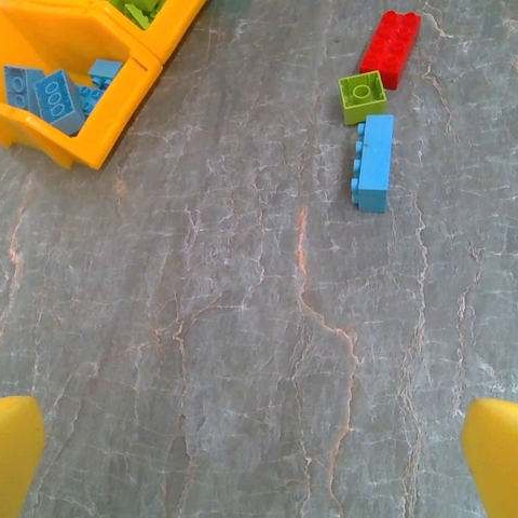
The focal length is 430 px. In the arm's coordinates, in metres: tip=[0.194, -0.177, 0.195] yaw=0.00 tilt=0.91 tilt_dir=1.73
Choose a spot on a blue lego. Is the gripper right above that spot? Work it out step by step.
Blue lego: at (372, 162)
Going straight down, the gripper lands at: (320, 443)
Offset right in the image ≈ 0.052 m
Offset up in the image ≈ 0.177 m
Image right, in the arm's axes = (cos(yaw), sin(yaw)) = (cos(0.00), sin(0.00)) = (1.000, 0.000)
Image up, in the arm's axes = (-sin(yaw), cos(yaw)) = (0.000, 1.000)
Move = offset right · image right + offset up · image up = 0.052 · (1.000, 0.000) + 0.177 · (0.000, 1.000) = (0.052, 0.177) m
Goal = tip + move = (0.194, -0.177) + (0.052, 0.177) = (0.246, 0.000) m
Length of the move = √(0.052² + 0.177²) = 0.184 m
Lined up (within 0.02 m)? 0.184 ≥ 0.02, so no
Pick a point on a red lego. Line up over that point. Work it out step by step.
Red lego: at (396, 32)
Going straight down, the gripper lands at: (320, 443)
Offset right in the image ≈ 0.089 m
Offset up in the image ≈ 0.308 m
Image right, in the arm's axes = (cos(yaw), sin(yaw)) = (cos(0.00), sin(0.00)) = (1.000, 0.000)
Image up, in the arm's axes = (-sin(yaw), cos(yaw)) = (0.000, 1.000)
Move = offset right · image right + offset up · image up = 0.089 · (1.000, 0.000) + 0.308 · (0.000, 1.000) = (0.089, 0.308) m
Goal = tip + move = (0.194, -0.177) + (0.089, 0.308) = (0.283, 0.131) m
Length of the move = √(0.089² + 0.308²) = 0.321 m
Already lined up (within 0.02 m)? 0.321 ≥ 0.02, so no
